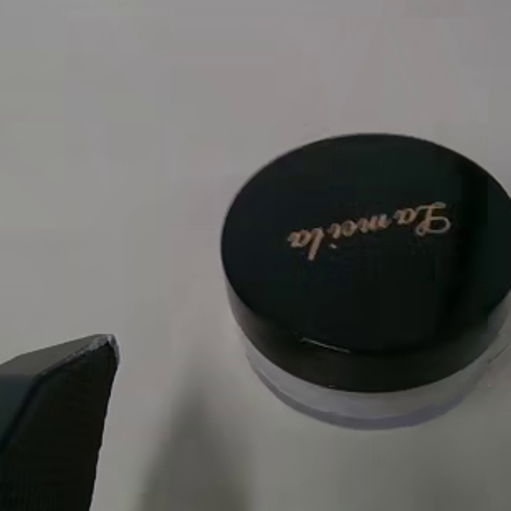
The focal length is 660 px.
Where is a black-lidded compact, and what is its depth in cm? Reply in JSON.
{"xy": [372, 245], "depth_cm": 11.2}
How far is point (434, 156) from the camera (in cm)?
12.4
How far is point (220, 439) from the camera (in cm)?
12.0
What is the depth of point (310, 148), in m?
0.128
